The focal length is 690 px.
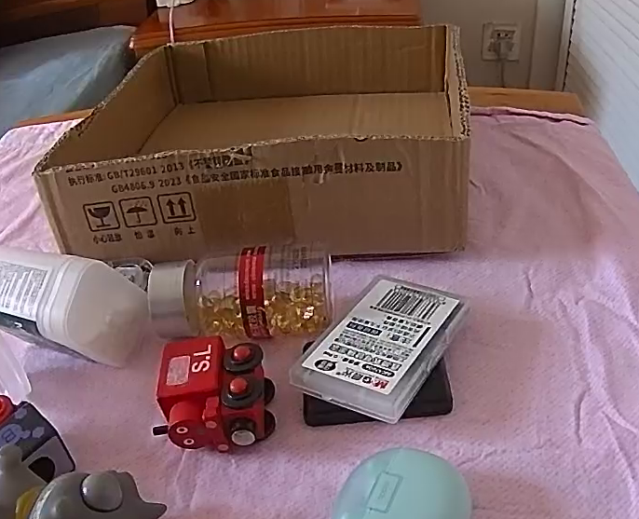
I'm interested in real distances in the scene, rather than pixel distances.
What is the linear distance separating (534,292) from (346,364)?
0.425 ft

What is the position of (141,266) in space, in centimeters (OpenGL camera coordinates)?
(-10.6, -0.1, -40.6)

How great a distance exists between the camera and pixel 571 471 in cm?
27.3

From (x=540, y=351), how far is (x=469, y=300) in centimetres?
5.3

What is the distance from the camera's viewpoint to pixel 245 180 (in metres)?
0.382

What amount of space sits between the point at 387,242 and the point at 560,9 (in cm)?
122.7

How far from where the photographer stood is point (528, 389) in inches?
12.43

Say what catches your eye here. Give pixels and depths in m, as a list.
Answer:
- red toy train [215, 397]: 0.297 m
- teal oval case [401, 518]: 0.239 m

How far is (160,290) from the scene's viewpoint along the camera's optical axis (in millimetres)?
346

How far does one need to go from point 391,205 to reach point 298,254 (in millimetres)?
68

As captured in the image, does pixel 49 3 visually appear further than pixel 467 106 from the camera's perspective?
Yes

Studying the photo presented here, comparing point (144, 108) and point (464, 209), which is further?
point (144, 108)

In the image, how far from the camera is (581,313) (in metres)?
0.356

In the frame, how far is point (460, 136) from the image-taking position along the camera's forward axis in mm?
362

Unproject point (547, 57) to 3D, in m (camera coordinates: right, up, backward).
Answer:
(0.488, 0.471, -1.462)

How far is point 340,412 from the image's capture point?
12.16 inches

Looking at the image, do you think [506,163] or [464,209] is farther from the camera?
[506,163]

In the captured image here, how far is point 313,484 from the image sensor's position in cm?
28.3
